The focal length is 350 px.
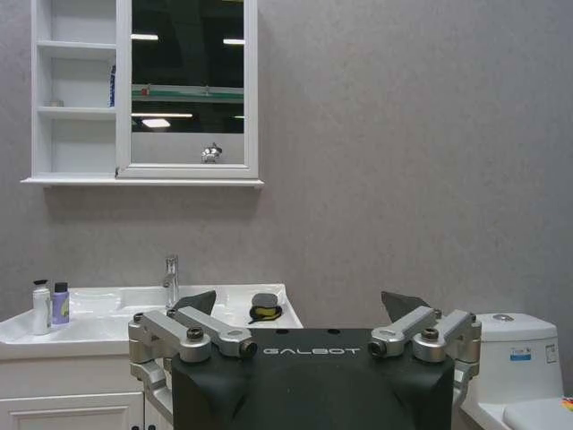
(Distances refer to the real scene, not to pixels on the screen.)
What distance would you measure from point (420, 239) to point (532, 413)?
659 mm

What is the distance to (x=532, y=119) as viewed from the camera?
1407mm

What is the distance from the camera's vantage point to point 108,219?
125.9 centimetres

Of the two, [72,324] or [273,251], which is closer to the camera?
[72,324]

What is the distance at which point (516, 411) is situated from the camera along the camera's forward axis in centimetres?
113.5

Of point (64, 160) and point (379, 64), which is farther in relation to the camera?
point (379, 64)

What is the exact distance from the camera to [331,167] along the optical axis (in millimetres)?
1339

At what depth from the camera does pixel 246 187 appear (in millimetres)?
1309

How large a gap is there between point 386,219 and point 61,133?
1234 mm

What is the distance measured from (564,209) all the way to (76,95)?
6.388 ft

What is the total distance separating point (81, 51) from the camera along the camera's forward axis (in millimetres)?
1183

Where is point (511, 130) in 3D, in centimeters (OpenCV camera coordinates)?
(92.7, -35.3, 140.1)

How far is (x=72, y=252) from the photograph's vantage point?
4.091 ft

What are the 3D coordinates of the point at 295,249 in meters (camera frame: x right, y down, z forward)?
(0.051, 0.121, 1.330)

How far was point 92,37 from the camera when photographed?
122.8cm

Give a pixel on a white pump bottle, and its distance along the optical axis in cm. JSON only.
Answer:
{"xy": [41, 307], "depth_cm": 93.9}

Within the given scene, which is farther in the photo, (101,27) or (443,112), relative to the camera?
(443,112)

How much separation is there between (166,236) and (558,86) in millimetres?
1665
